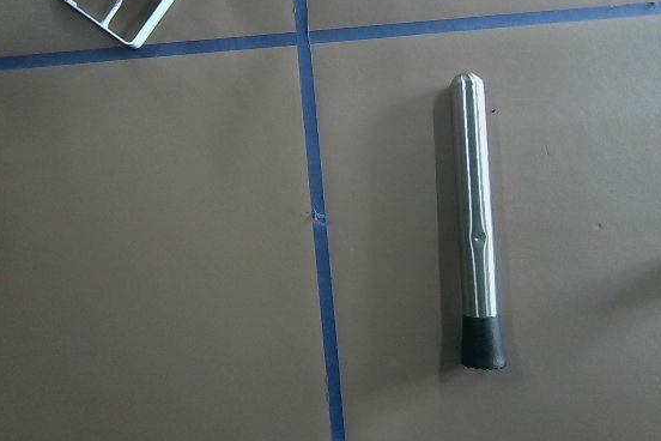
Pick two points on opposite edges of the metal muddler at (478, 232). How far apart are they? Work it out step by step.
Real size ≈ 20.6 cm
Opposite edges: (473, 73), (484, 367)
Size in the image = √((484 - 473)² + (367 - 73)²) = 294 px
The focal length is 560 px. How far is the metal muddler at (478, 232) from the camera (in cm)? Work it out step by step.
Depth = focal length × real size / size in the image = 560 × 20.6 / 294 = 39.2 cm
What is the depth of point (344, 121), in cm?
41.3
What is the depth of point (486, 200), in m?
0.397
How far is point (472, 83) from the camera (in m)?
0.399
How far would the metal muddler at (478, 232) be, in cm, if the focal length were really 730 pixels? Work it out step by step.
Depth = focal length × real size / size in the image = 730 × 20.6 / 294 = 51.1 cm
